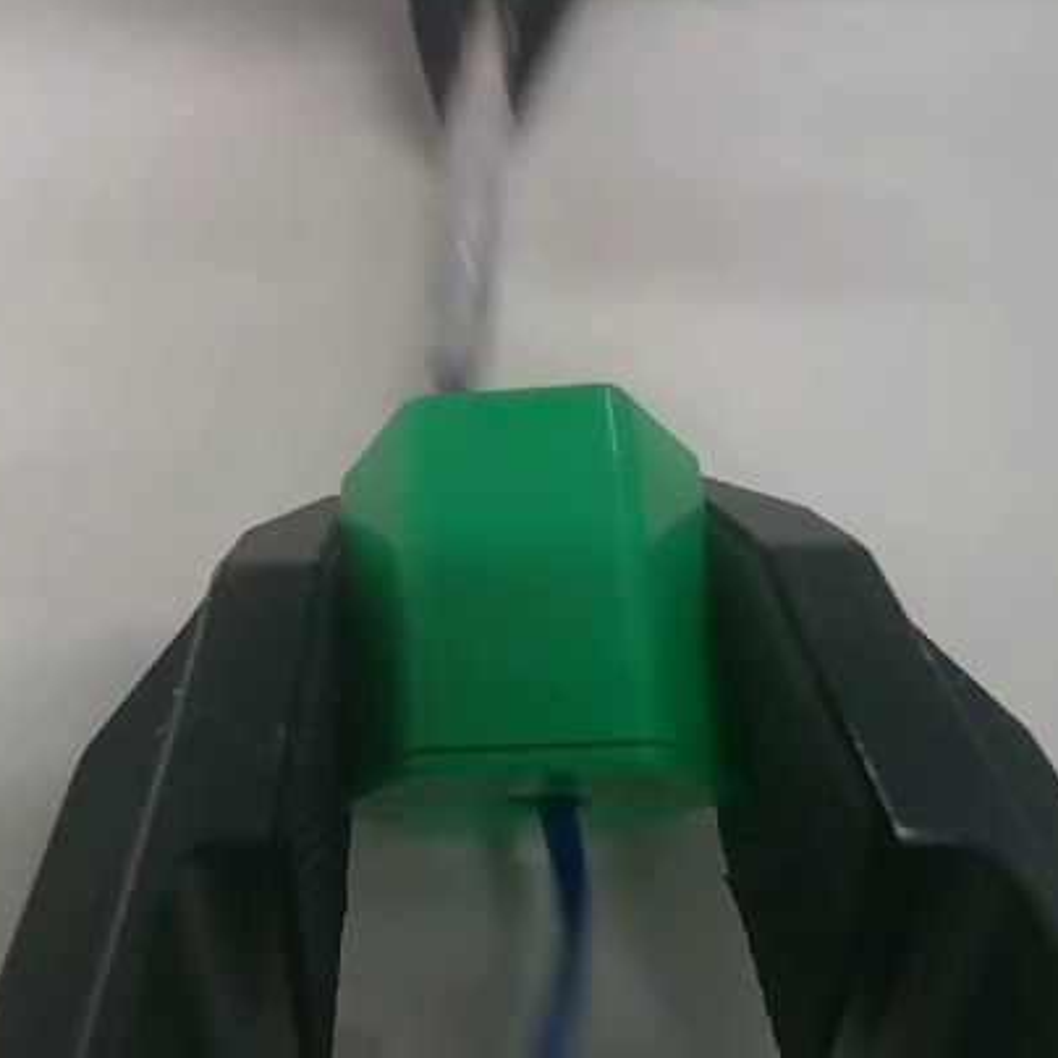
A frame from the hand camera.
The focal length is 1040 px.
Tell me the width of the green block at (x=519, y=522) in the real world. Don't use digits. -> three centimetres
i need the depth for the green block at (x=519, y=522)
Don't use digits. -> eight centimetres
